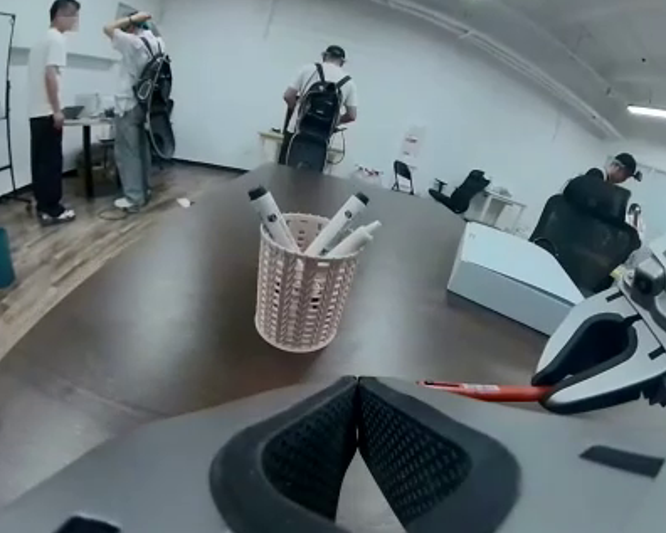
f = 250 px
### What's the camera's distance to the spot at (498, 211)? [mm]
Close to 3947 millimetres.

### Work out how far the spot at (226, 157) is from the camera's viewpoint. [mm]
I'd say 3632 millimetres.

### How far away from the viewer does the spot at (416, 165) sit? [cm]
It's roughly 366.6 centimetres from the lens.

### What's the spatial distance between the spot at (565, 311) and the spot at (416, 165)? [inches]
~152.7 inches

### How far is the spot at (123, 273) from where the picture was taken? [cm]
Looks like 24.9 centimetres.

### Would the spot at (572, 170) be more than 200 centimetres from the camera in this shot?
yes

